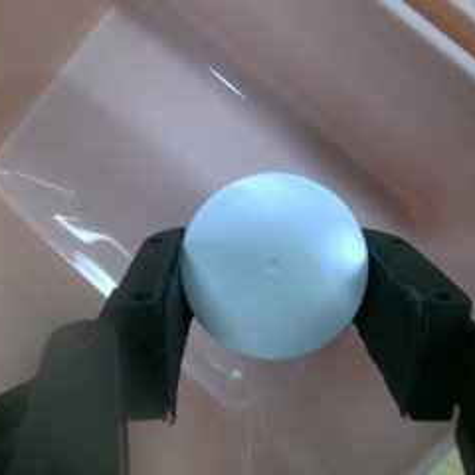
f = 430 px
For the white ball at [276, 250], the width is 0.037 m.
